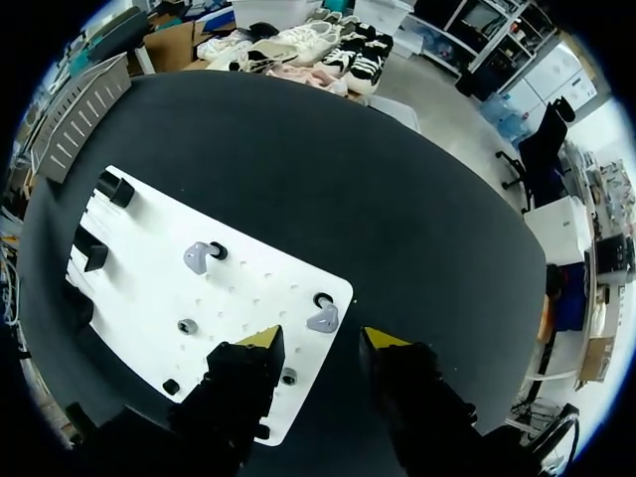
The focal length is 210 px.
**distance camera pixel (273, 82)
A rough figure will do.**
186 millimeters

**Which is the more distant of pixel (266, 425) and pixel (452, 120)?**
pixel (452, 120)

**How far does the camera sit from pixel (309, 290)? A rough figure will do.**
144 millimeters

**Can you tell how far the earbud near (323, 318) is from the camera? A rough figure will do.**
111 millimeters

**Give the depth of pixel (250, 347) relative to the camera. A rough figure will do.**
97 millimeters

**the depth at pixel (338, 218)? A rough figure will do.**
165 millimeters

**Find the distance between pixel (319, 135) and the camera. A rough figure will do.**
178 millimeters

